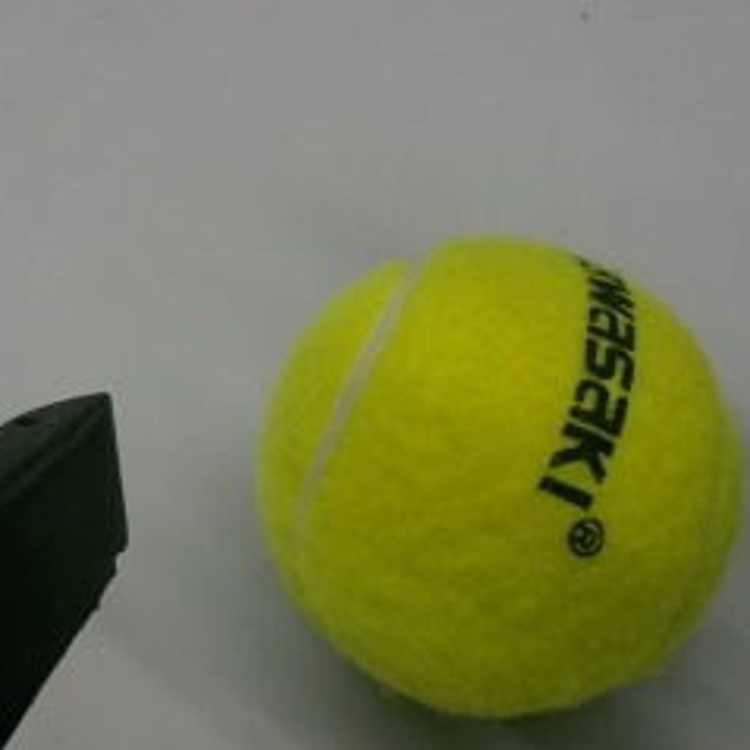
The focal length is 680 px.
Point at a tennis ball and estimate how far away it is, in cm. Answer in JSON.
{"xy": [503, 472], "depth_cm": 7.3}
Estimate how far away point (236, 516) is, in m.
0.134
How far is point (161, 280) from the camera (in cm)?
15.9
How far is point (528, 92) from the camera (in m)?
0.182
